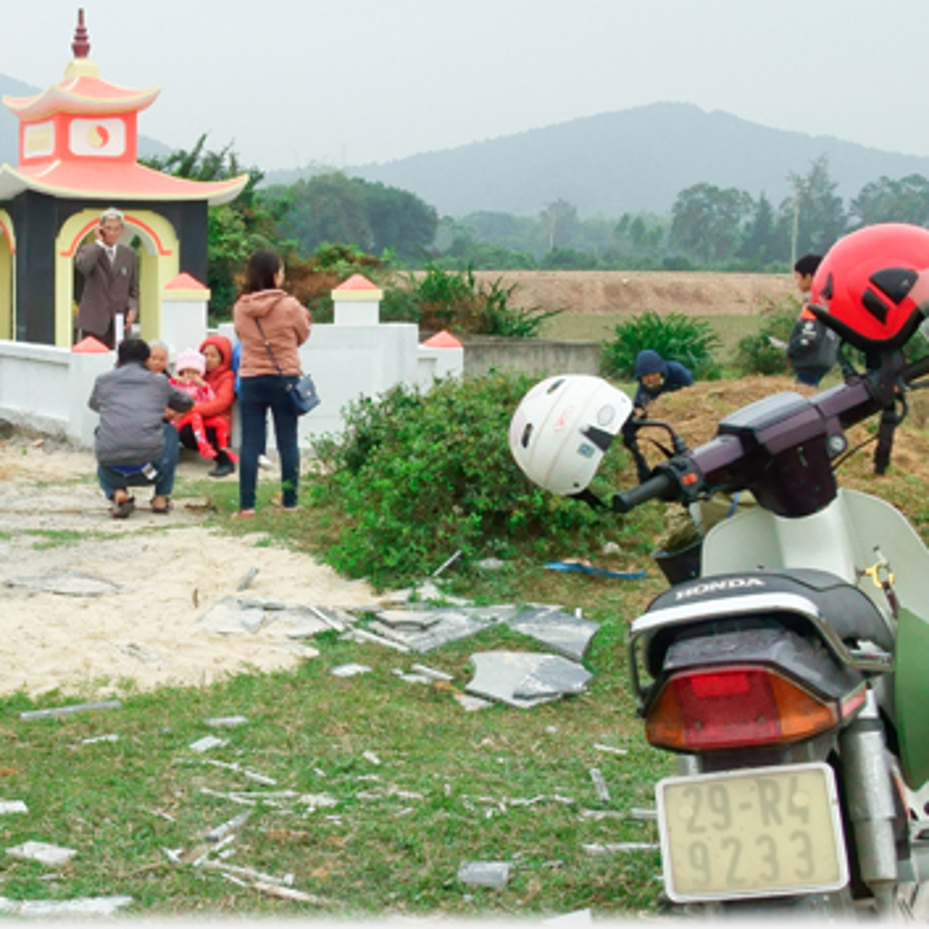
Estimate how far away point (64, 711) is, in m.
5.020
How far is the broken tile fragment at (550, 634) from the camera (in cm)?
605.9
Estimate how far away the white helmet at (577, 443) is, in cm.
287.9
